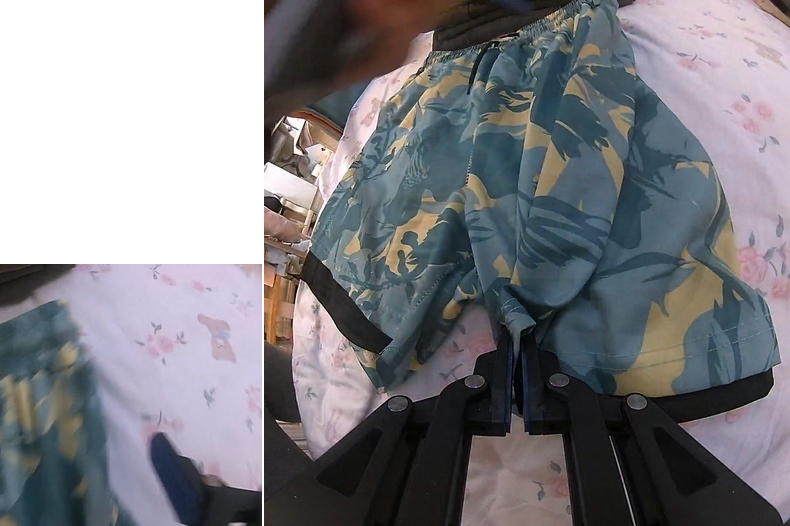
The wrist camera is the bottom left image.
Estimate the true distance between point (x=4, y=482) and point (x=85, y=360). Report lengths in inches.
4.4
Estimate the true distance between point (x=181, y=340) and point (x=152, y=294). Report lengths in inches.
2.4
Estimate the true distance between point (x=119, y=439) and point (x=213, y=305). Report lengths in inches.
8.4
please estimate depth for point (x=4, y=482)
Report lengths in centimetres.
13.2
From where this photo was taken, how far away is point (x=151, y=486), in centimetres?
18.6
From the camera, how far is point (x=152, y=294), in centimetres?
23.6
